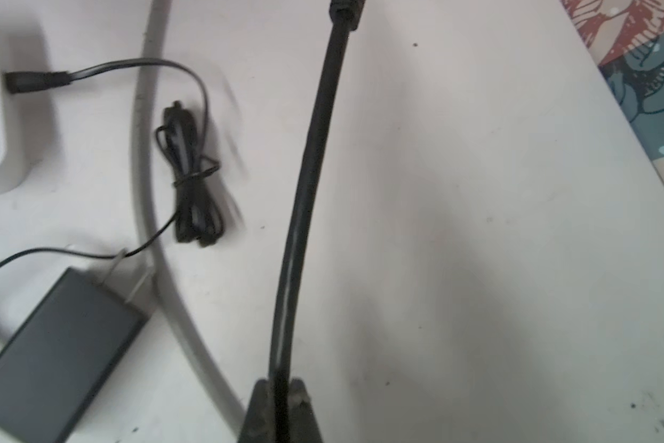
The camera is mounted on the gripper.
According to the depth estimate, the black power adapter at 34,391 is 12 cm from the camera.
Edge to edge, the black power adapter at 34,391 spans 3 cm.
